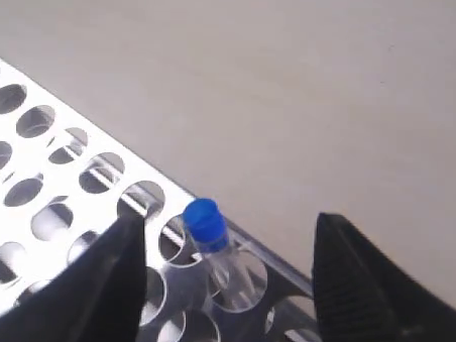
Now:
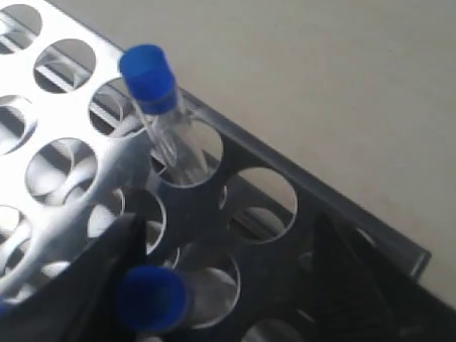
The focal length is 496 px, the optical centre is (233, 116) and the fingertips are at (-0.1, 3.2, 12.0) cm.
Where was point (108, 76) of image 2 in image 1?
[175, 212]
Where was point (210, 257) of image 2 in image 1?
out of view
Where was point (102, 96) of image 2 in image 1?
[171, 222]
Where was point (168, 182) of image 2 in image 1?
[222, 306]
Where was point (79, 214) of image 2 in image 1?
[150, 332]
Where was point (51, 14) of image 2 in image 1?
[133, 161]
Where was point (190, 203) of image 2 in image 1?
[240, 326]
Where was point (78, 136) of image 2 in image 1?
[149, 264]
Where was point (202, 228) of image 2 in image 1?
out of view
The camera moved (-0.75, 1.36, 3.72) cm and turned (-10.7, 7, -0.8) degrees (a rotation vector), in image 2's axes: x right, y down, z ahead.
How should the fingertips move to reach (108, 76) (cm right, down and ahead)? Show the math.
Match in image 1: (175, 212)
Lens distortion: small
Corrected for the turn = (175, 212) rotated by (10.7, -7, 0.8) degrees = (113, 118)
Shift in y = 118 - 76 = 42 px
Pixels from centre = 118 - 116 = 2 px
Depth = (focal length * move down - pixels from centre * move ahead) / shift = (496 * 1.36 - 2 * 3.72) / 42 = (674.56 - 7.44) / 42 = 667.12 / 42 = 15.9 cm
Right of the camera = (x - centre x) * depth / focal length = (108 - 233) * 15.9 / 496 = -4.0 cm
Down from the camera = (y - centre y) * depth / focal length = (76 - 116) * 15.9 / 496 = -1.3 cm
Offset = (right, down, depth) - fingertips = (-4.0, -1.3, 15.9) - (-0.1, 3.2, 12.0) = (-3.9, -4.5, 3.9) cm
If I closed now, would that point be between the fingertips? no
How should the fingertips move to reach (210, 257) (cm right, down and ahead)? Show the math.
Match in image 1: out of view, so can't triangulate
Depth by eye ~ 13.2 cm
Right of the camera = (x - centre x) * depth / focal length = (210 - 233) * 13.2 / 496 = -0.6 cm
Down from the camera = (y - centre y) * depth / focal length = (257 - 116) * 13.2 / 496 = 3.8 cm
Offset = (right, down, depth) - fingertips = (-0.6, 3.8, 13.2) - (-0.1, 3.2, 12.0) = (-0.5, 0.6, 1.2) cm
If I closed now, would that point be between the fingertips? maybe
